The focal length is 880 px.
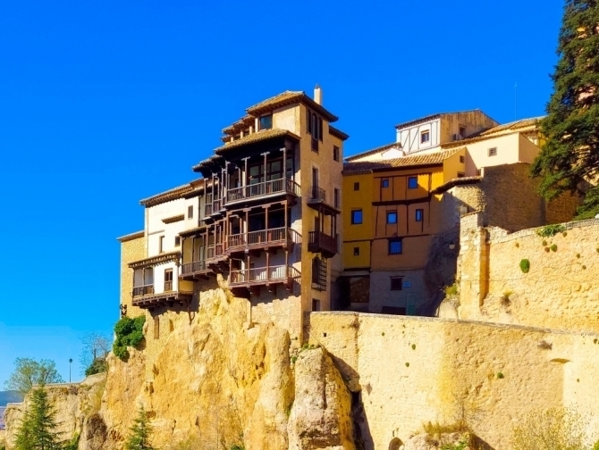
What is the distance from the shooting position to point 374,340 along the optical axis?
4200 cm

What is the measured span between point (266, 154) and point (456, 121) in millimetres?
21322

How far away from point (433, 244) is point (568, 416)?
1789cm

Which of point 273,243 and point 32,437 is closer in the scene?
point 273,243

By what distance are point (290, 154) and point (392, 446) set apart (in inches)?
647

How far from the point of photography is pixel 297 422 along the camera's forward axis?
41.2 metres

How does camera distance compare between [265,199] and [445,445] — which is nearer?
[445,445]

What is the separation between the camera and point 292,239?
151 feet

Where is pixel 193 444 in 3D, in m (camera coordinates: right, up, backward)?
(-5.87, -12.16, -49.00)

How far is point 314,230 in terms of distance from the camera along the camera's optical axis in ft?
154

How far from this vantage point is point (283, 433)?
42625mm

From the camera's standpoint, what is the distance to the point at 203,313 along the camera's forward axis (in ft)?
175

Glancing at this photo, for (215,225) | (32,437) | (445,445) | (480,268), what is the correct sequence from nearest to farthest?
(445,445)
(480,268)
(215,225)
(32,437)

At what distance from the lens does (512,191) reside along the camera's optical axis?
4991 centimetres

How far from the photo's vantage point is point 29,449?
202 ft

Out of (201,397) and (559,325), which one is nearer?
(559,325)

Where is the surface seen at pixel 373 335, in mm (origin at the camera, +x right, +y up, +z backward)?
(3510, -5254, -42094)

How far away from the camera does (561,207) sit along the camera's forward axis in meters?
50.8

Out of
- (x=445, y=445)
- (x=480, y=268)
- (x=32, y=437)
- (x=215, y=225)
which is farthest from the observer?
(x=32, y=437)

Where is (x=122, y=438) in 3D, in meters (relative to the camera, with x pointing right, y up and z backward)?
(-11.57, -13.96, -57.69)

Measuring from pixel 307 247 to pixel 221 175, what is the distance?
28.5 ft

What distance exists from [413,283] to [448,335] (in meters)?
13.3

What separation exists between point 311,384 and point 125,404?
69.8 ft
